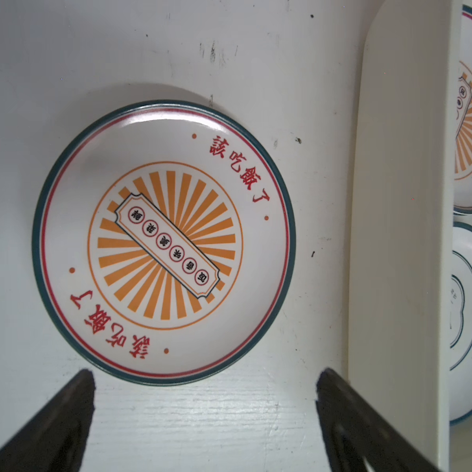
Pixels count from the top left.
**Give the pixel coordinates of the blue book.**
There isn't a blue book in this view.

**Can you tell me the distance from the gripper's fingers to the single plate seen at [163, 241]? No need to be exact. Reply in plain English.**
Something like 11 cm.

